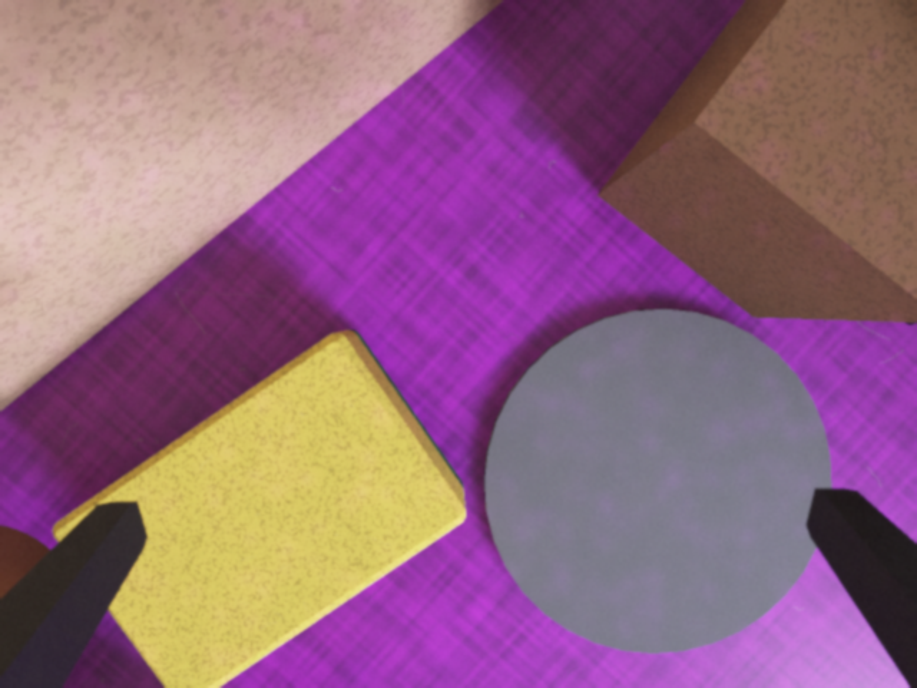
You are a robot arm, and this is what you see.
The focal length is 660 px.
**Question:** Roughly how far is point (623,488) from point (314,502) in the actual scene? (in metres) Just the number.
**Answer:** 0.087

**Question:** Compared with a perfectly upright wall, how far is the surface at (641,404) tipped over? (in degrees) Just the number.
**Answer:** 90

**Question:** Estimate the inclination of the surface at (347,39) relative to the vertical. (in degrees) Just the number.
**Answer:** 0

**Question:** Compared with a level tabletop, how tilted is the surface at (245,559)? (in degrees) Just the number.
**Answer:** 0

